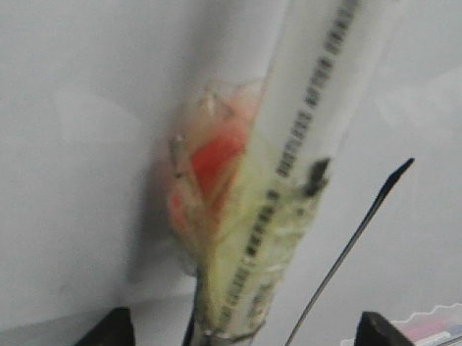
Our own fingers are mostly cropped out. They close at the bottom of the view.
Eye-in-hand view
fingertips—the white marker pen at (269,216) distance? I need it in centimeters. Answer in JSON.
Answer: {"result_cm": 4.3}
